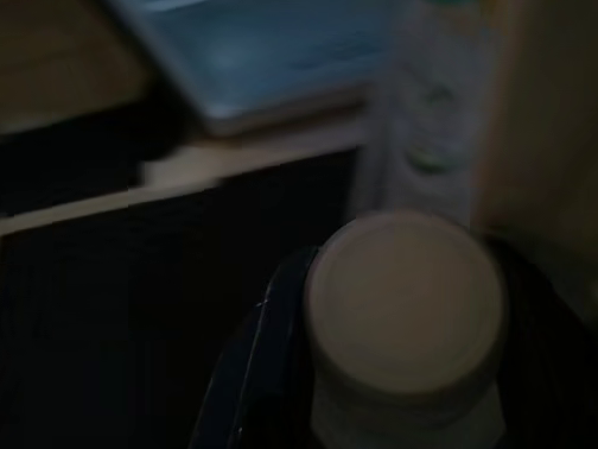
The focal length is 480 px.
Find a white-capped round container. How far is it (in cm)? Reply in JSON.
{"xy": [407, 299], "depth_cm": 7.7}
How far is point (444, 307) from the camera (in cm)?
7.5
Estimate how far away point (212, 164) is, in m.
0.85
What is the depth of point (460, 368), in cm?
7.1
